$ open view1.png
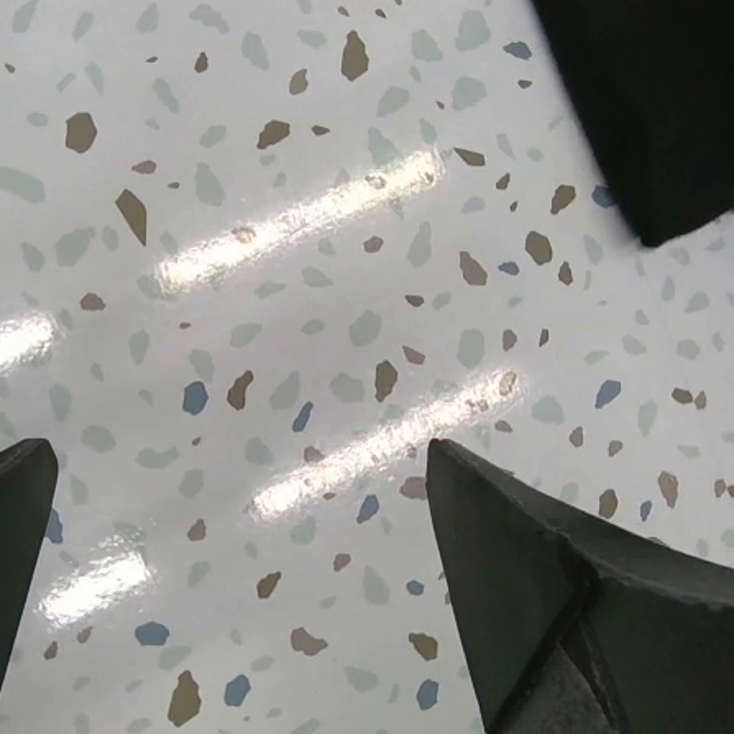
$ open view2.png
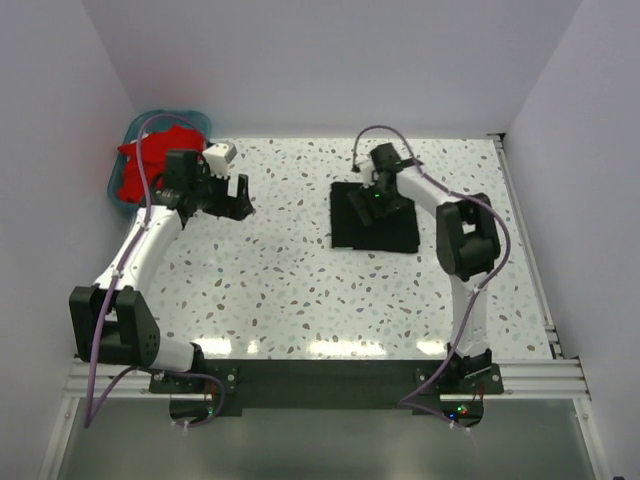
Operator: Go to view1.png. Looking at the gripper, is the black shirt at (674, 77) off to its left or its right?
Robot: Confirmed: right.
